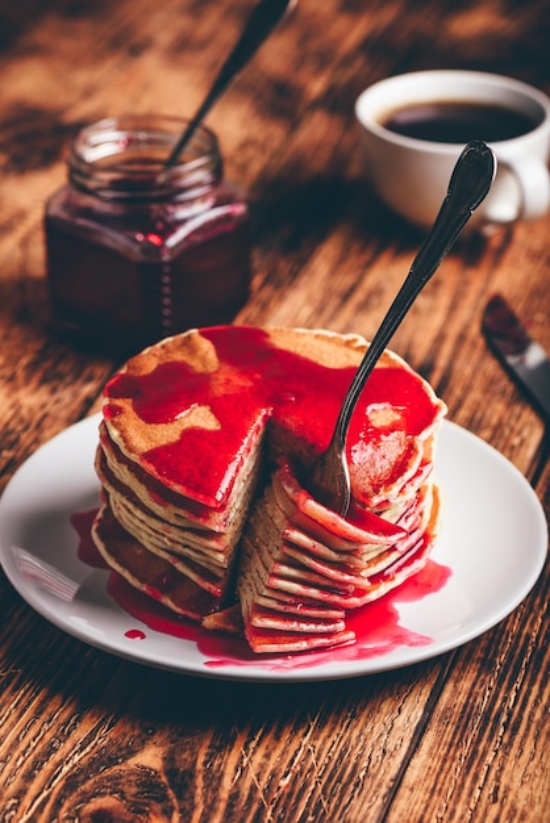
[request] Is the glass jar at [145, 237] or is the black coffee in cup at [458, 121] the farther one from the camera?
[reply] the black coffee in cup
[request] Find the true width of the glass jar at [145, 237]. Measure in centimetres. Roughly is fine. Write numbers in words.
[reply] eight centimetres
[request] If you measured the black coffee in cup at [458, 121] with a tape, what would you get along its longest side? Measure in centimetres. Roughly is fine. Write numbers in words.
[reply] seven centimetres
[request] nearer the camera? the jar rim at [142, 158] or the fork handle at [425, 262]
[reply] the fork handle
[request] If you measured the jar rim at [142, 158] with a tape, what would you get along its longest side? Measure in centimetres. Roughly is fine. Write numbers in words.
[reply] six centimetres
